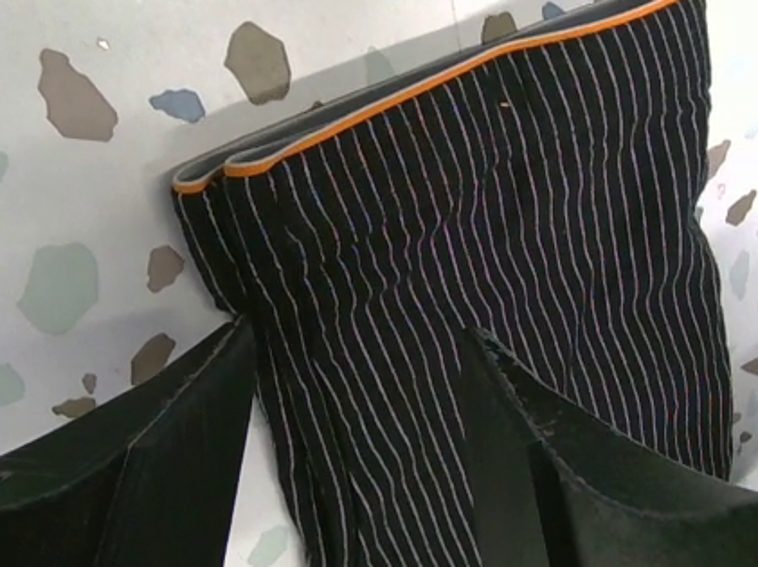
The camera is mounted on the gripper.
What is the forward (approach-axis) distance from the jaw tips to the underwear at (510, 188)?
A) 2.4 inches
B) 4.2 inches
A) 2.4 inches
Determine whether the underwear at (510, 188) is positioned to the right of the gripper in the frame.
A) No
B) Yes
B) Yes
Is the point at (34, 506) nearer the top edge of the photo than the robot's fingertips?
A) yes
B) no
B) no
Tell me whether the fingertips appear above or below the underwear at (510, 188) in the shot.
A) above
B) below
B) below
